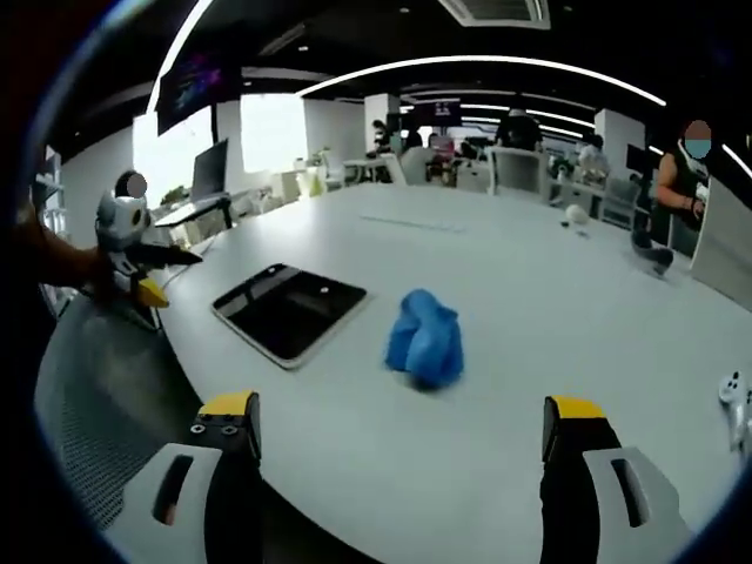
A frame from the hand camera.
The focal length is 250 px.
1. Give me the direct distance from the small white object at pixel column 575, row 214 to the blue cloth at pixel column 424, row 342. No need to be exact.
Approx. 828 millimeters
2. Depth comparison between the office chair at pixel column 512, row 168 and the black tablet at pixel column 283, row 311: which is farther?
The office chair
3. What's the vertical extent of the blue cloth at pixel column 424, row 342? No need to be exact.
Approx. 34 millimeters
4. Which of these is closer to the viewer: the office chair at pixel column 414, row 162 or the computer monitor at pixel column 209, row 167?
The computer monitor
